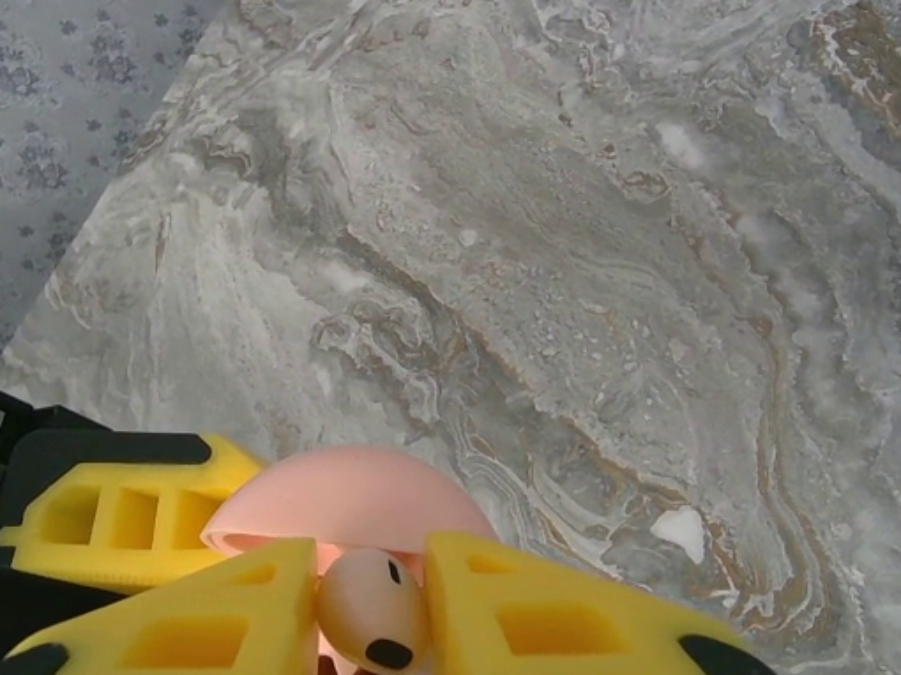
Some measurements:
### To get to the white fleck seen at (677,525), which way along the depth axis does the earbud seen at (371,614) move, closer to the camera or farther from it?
farther

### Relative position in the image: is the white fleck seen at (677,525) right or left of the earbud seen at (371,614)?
right

